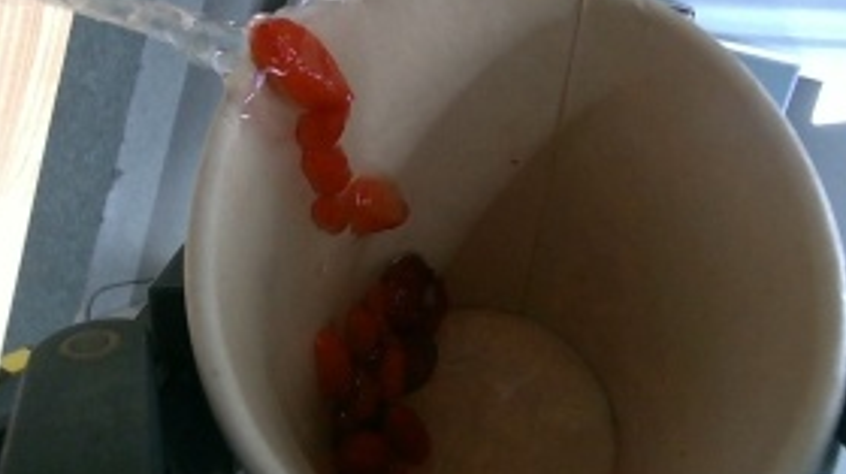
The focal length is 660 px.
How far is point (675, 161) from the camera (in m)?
0.096
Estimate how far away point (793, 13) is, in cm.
152.0
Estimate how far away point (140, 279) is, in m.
1.751
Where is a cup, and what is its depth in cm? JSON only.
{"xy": [663, 188], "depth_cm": 10.2}
